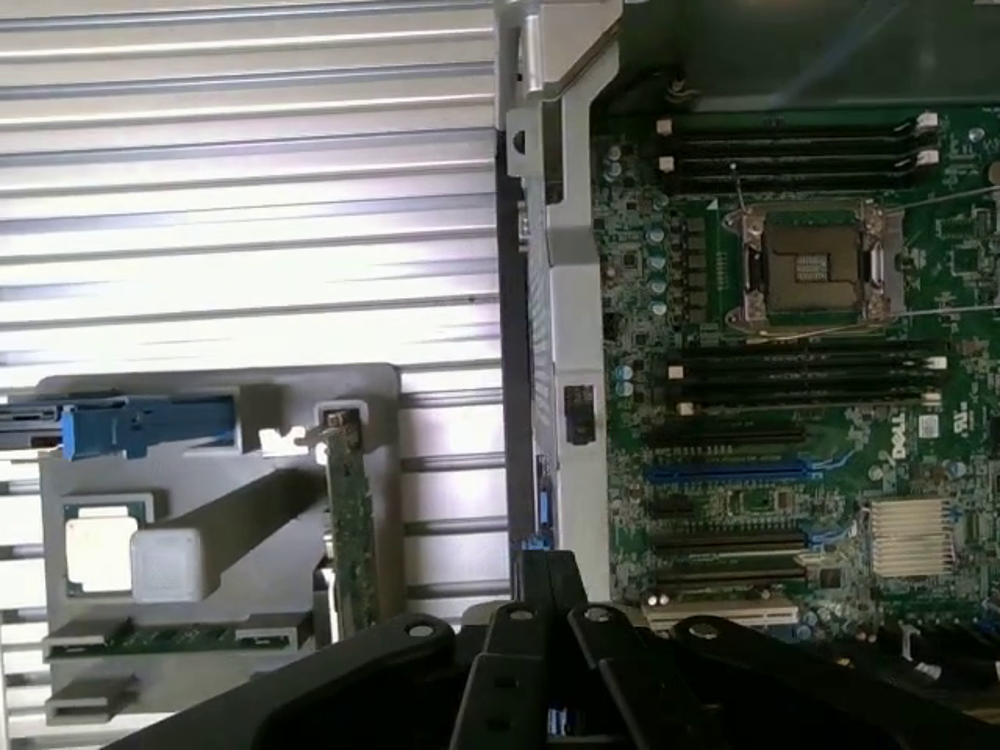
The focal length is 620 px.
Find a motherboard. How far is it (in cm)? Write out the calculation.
Position in the image: (800, 261)
Edge pixels: (795, 112), (805, 640)
Size in pixels = √((805 - 795)² + (640 - 112)²) = 528 px
True size ≈ 30.4 cm
Depth = focal length · true size / size in pixels = 620 · 30.4 / 528 = 35.7 cm
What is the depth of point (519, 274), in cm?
35.5
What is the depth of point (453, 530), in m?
0.38
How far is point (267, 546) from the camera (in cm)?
37.2
